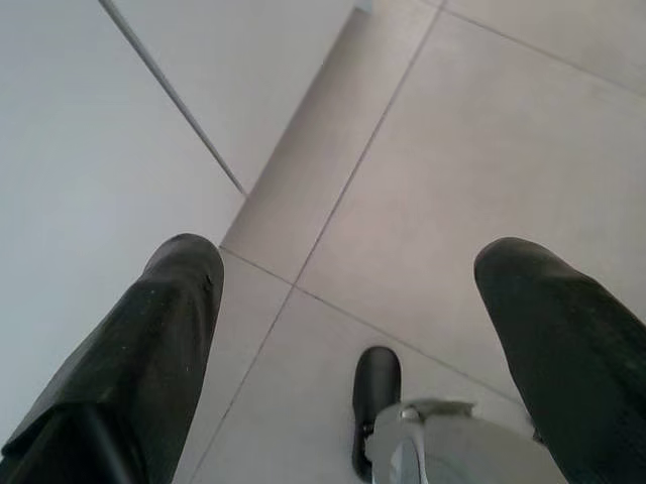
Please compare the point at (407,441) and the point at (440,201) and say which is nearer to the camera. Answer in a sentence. Of the point at (407,441) and the point at (440,201), nearest the camera position is the point at (407,441).
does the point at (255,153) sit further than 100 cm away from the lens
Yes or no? no
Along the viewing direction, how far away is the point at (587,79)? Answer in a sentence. Seen from the camera, the point at (587,79) lies at a depth of 71 cm.
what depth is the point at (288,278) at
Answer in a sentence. The camera is separated from the point at (288,278) by 67 cm.
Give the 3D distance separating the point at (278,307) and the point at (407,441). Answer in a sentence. Taking depth into account, the point at (278,307) and the point at (407,441) are 35 cm apart.
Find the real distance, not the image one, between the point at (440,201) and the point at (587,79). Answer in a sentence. Between the point at (440,201) and the point at (587,79), the distance is 34 cm.
